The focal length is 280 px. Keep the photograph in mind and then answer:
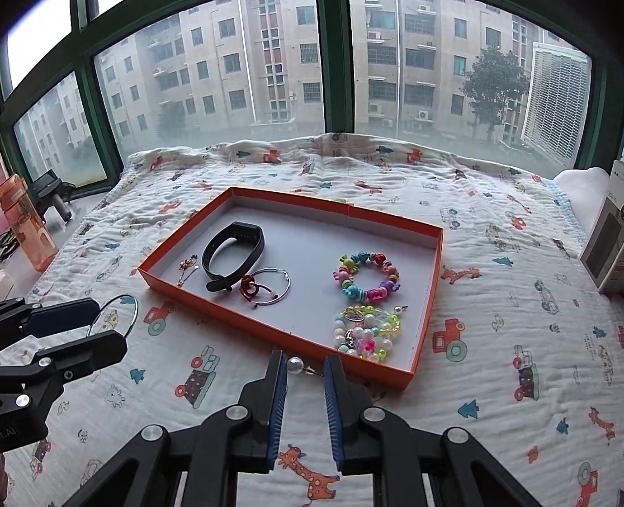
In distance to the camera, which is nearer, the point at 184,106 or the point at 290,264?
the point at 290,264

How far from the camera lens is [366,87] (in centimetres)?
46.2

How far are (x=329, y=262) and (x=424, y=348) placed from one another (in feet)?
0.450

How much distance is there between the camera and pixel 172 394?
19.0 centimetres

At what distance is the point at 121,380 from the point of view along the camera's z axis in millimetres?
197

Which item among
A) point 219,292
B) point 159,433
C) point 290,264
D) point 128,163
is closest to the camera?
point 159,433

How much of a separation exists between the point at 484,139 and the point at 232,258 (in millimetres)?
551

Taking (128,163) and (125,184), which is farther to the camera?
(128,163)

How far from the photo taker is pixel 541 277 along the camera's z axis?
0.872ft

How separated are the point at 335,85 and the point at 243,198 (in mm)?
273

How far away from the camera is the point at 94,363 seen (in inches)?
3.97

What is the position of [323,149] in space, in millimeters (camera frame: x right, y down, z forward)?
(23, -199, 503)

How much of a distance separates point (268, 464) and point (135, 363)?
22.2cm

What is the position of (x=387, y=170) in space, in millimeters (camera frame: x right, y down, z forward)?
(134, -149, 470)

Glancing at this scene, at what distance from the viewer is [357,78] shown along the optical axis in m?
0.452

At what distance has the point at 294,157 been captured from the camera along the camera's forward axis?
512 millimetres

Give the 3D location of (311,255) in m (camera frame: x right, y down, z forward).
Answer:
(-0.001, 0.002, 0.315)

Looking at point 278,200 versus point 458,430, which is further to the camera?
point 278,200

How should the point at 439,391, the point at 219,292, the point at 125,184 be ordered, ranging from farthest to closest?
1. the point at 125,184
2. the point at 219,292
3. the point at 439,391

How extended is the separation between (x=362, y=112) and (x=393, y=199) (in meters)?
0.220

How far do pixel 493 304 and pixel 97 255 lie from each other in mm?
559

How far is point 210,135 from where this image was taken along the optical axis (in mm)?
572

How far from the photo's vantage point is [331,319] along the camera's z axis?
0.803 ft
